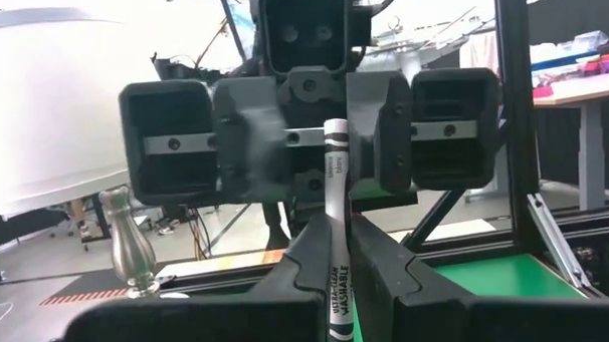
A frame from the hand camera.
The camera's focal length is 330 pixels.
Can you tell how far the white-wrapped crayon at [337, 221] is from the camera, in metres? About 0.098 m.
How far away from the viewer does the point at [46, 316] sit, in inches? About 97.4 in.
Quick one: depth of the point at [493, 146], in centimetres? About 16.3 cm.
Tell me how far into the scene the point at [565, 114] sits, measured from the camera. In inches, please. About 81.6 in.
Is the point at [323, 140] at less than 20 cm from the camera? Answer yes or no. Yes.
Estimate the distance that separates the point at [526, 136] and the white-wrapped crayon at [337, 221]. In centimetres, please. About 53.6 cm.
